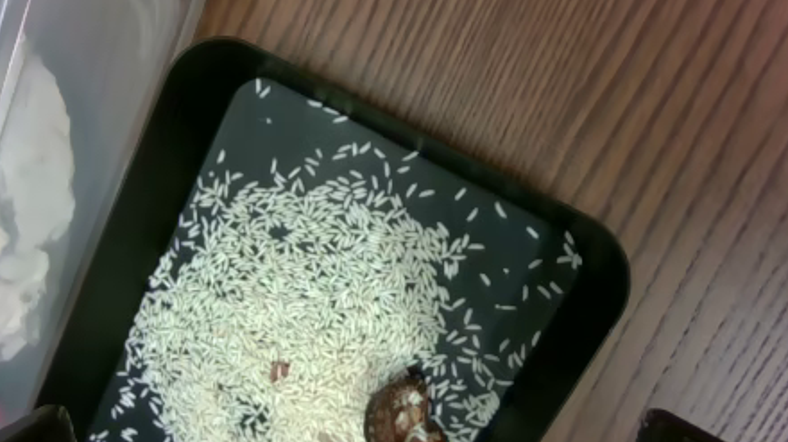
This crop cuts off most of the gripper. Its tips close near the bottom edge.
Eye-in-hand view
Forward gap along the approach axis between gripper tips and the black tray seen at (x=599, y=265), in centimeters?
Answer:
Roughly 12.9 cm ahead of the tips.
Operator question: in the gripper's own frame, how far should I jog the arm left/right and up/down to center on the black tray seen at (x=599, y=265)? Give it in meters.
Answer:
Go 0.096 m to the right and 0.037 m down.
